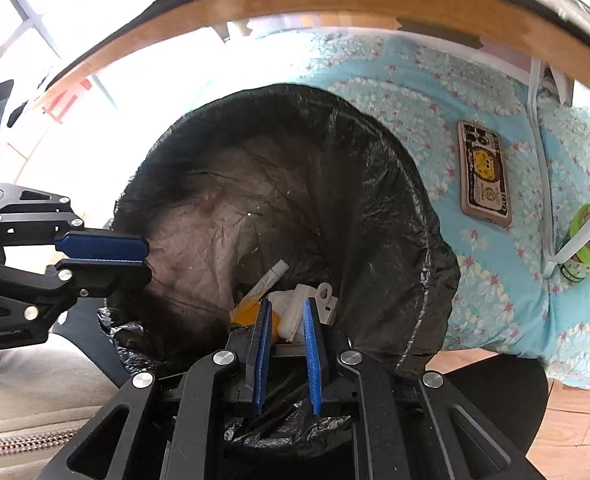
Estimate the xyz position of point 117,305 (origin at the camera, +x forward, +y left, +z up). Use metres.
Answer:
(0.168, 0.139, -0.050)

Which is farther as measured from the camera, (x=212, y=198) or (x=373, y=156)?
(x=212, y=198)

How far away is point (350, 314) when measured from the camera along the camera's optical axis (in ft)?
0.74

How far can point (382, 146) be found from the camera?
12.9 centimetres

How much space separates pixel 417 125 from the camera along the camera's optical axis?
0.32m

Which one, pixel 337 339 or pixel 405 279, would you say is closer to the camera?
pixel 337 339

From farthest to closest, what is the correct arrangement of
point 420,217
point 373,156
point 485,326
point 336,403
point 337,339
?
1. point 485,326
2. point 373,156
3. point 420,217
4. point 337,339
5. point 336,403

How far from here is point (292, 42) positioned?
0.47 m

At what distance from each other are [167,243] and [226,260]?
80 millimetres

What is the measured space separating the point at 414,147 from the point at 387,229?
223mm

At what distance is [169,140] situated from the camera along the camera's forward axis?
0.18 metres

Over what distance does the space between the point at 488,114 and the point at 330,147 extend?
347 mm

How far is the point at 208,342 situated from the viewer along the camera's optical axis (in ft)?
0.76

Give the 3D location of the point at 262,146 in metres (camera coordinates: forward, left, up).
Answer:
(0.206, 0.026, 0.077)

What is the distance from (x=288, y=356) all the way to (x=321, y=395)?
0.19m

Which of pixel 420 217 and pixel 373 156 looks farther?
pixel 373 156

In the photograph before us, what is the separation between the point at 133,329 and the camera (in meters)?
0.16

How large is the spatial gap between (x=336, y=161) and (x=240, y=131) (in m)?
0.08

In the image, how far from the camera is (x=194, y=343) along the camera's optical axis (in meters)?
0.21

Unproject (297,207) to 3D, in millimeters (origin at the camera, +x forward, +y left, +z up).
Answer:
(265, -3, 33)

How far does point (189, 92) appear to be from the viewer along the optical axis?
506mm

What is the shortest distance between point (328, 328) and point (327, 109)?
0.400 ft

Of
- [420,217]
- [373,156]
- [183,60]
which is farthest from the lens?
[183,60]
